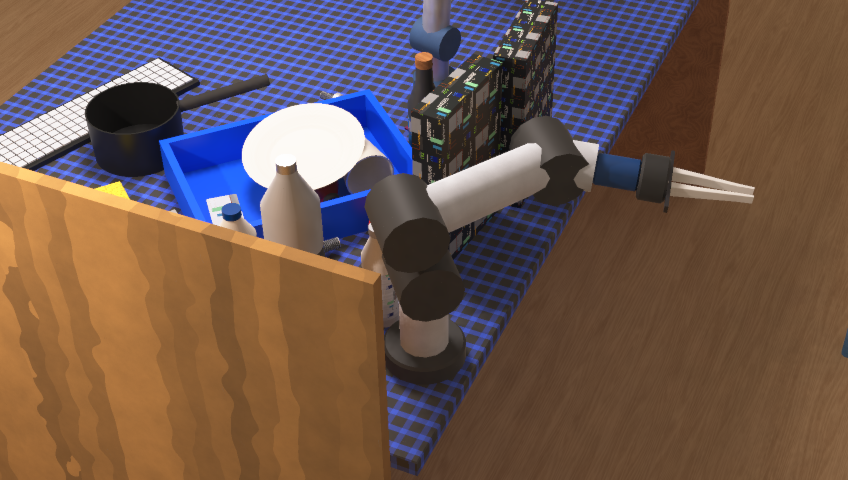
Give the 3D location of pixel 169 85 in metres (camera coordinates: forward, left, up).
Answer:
(2.557, 0.498, 0.303)

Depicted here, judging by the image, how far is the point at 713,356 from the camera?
309.0 centimetres

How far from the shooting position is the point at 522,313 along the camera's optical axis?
10.550 ft

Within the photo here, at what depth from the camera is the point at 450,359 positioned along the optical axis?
193.8 centimetres

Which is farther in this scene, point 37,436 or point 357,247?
point 357,247

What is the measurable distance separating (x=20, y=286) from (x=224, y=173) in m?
0.64

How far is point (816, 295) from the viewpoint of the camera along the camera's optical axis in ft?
10.66

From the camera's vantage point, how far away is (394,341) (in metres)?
1.97

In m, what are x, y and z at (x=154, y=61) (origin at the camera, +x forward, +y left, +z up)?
(2.626, 0.542, 0.359)

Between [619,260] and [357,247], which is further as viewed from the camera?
[619,260]

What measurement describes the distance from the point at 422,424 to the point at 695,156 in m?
1.81

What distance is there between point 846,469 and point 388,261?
1.49 meters

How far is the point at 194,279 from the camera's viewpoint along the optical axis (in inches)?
63.02

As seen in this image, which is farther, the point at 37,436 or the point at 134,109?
the point at 134,109

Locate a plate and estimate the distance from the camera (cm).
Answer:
[308, 138], 231.2 cm

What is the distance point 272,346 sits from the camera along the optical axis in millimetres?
1614

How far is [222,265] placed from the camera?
1561 millimetres

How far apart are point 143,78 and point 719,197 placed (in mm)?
1199
